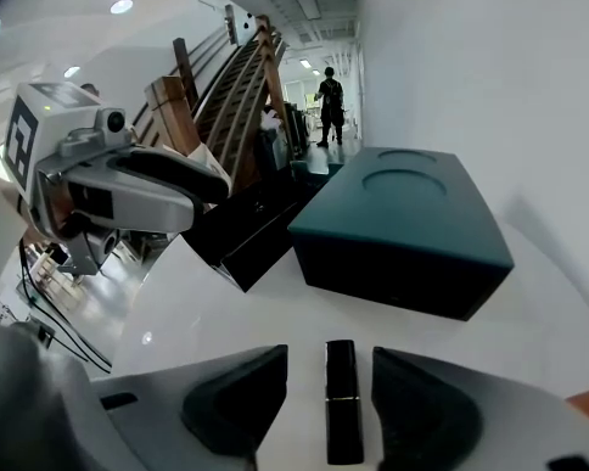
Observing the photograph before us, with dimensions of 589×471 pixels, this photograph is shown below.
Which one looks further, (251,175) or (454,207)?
(251,175)

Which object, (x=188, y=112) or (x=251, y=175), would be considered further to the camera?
(x=251, y=175)

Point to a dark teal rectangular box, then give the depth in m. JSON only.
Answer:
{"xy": [407, 226], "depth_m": 0.105}

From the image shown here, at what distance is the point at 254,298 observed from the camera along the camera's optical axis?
0.578ft

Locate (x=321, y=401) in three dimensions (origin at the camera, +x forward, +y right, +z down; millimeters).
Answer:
(91, 14, 107)

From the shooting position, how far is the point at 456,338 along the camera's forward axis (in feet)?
0.300

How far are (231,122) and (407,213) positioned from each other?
201.9 centimetres

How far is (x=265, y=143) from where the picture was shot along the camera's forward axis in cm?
222.6

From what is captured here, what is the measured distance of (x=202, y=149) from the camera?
1.104 m

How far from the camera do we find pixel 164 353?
0.491 feet

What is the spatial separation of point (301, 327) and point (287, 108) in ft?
12.232

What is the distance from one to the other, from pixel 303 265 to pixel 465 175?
0.652 feet

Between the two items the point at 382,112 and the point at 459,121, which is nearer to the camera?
the point at 459,121

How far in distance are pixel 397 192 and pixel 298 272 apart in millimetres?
122

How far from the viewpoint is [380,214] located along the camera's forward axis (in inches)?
4.80

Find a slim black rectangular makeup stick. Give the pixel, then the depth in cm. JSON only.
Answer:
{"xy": [345, 401], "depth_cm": 7.5}

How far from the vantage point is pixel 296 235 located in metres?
0.133

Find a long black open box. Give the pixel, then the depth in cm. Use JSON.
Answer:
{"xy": [250, 226], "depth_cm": 30.6}

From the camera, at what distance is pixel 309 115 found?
139.07 inches

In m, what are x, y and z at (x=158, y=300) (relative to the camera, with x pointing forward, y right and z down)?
(0.215, -0.183, 0.078)
